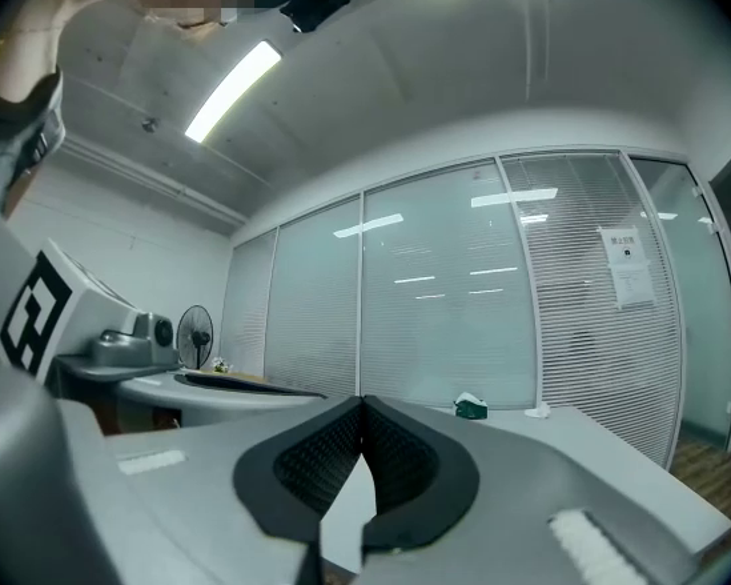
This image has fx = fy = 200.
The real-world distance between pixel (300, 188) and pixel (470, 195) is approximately 1.7m.
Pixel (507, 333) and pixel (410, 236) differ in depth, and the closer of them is pixel (507, 333).
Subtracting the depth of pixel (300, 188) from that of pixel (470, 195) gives -0.9m.
